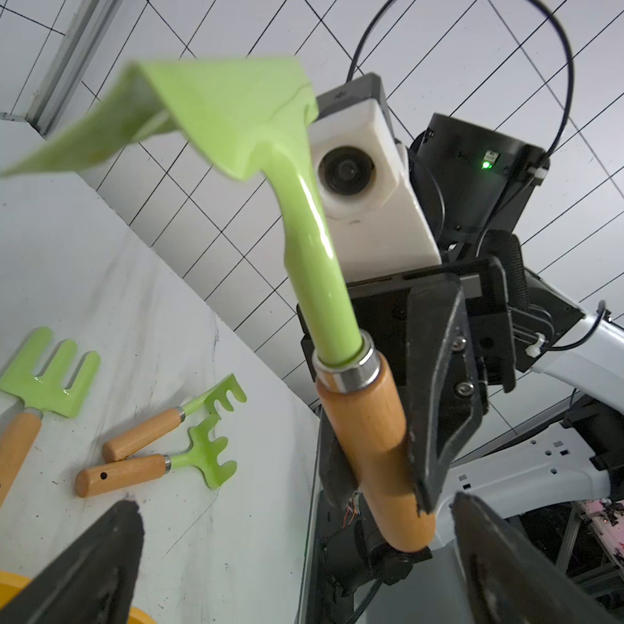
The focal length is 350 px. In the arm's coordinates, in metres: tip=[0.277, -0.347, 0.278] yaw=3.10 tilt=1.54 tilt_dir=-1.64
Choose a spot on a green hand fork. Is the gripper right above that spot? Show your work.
Green hand fork: at (117, 475)
Where the gripper would land: below the image
Offset right in the image ≈ 0.013 m
Offset up in the image ≈ 0.148 m
Image right, in the arm's axes = (cos(yaw), sin(yaw)) = (cos(3.10), sin(3.10)) = (-0.999, 0.042)
Image up, in the arm's axes = (-sin(yaw), cos(yaw)) = (-0.042, -0.999)
Move = offset right · image right + offset up · image up = 0.013 · (-0.999, 0.042) + 0.148 · (-0.042, -0.999) = (-0.019, -0.147) m
Goal = tip + move = (0.277, -0.347) + (-0.019, -0.147) = (0.258, -0.494) m
Distance to move = √((-0.019)² + (-0.147)²) = 0.148 m
Lined up (within 0.02 m)? 0.148 ≥ 0.02, so no
